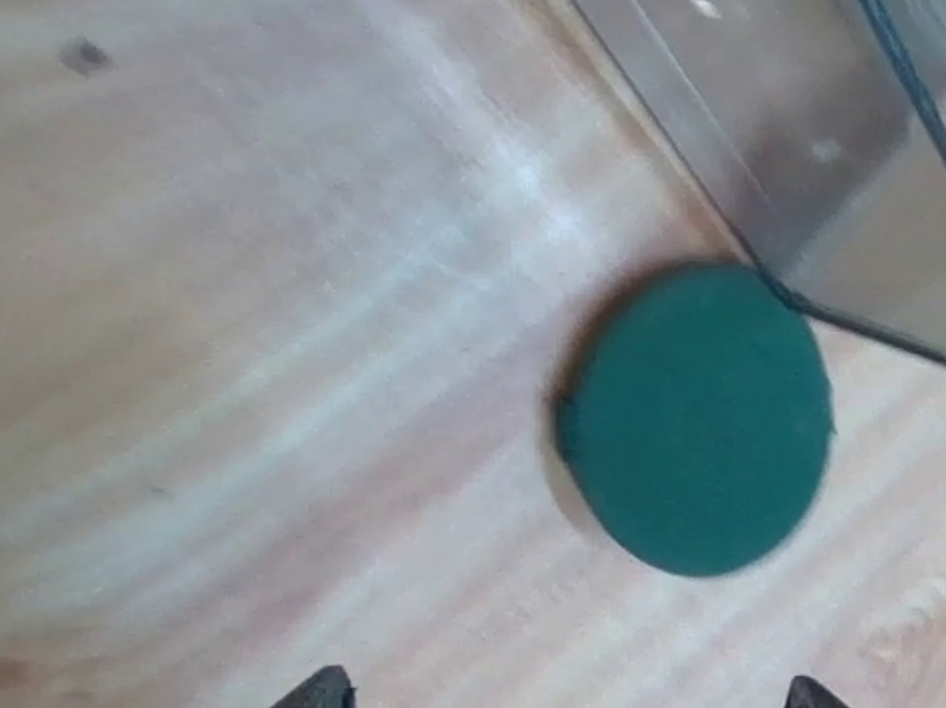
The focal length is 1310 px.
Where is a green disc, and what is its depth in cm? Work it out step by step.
Position in the image: (691, 419)
Edges: (602, 523), (804, 321)
Apparent size = √((804 − 602)² + (523 − 321)²) = 286 px
Actual size ≈ 5.0 cm
Depth = focal length × actual size / apparent size = 1310 × 5.0 / 286 = 22.9 cm
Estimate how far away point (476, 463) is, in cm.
21.1
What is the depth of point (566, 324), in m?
0.210
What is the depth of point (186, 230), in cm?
17.8
